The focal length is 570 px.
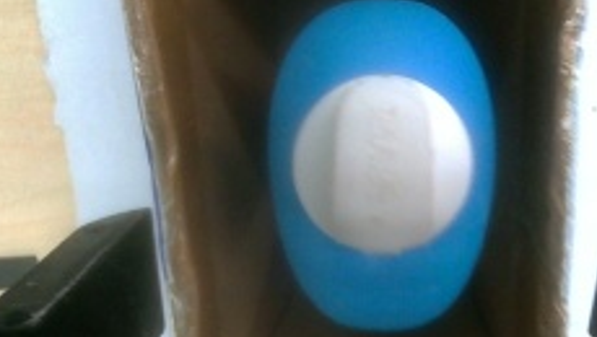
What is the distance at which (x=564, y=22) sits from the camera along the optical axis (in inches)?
4.82

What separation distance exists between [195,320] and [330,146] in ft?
0.252

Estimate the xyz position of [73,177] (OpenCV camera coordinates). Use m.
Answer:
(-0.131, 0.006, 0.336)

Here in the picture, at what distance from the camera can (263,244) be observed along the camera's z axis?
0.230 m

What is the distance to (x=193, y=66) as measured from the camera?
165 mm

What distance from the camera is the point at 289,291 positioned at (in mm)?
264

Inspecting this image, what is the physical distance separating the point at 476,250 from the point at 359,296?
0.102 feet

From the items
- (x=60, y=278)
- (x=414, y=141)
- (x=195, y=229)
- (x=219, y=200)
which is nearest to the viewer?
(x=60, y=278)

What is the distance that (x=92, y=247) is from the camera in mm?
85

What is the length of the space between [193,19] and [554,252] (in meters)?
0.116

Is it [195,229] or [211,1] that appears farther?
[211,1]

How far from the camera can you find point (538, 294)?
13.4 cm

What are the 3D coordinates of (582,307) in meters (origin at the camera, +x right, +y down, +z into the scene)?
(0.152, 0.074, 0.289)

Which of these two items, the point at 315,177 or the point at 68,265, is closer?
the point at 68,265

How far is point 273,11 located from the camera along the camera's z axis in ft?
0.933

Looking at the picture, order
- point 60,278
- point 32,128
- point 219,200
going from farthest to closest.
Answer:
point 32,128 > point 219,200 > point 60,278

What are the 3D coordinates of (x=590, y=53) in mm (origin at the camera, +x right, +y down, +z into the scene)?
(141, -56, 272)

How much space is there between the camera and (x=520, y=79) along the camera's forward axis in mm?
149

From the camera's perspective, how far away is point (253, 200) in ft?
0.714

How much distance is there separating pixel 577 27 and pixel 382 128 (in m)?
0.057

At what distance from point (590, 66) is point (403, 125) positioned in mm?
219

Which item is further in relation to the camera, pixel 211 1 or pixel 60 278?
pixel 211 1

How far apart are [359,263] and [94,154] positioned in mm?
242
